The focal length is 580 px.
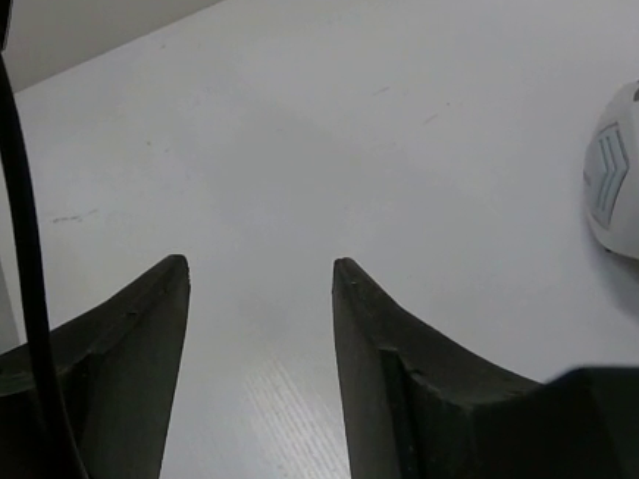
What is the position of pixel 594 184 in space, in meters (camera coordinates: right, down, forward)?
(0.166, -0.034, 0.358)

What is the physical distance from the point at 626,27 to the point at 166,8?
508 mm

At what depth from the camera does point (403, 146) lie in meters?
0.490

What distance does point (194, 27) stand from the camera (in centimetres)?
68.4

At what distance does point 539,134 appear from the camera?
18.72 inches

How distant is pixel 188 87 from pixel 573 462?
60.6 centimetres

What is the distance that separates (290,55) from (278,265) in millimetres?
284

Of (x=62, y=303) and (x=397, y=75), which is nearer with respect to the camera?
(x=62, y=303)

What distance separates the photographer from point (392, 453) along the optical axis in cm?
7.7

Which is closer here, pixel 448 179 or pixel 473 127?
pixel 448 179

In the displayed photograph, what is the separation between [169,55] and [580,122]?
44.0 cm

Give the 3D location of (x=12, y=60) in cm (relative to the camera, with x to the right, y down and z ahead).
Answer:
(-35.5, -20.6, 62.8)

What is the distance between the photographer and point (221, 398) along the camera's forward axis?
0.364 m

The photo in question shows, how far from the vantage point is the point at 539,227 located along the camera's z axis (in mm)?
415

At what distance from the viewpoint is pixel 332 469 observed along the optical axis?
12.92 inches

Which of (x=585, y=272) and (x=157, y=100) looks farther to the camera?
(x=157, y=100)

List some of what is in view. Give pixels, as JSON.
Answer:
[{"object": "cable", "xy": [19, 231]}]

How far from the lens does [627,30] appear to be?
0.548m
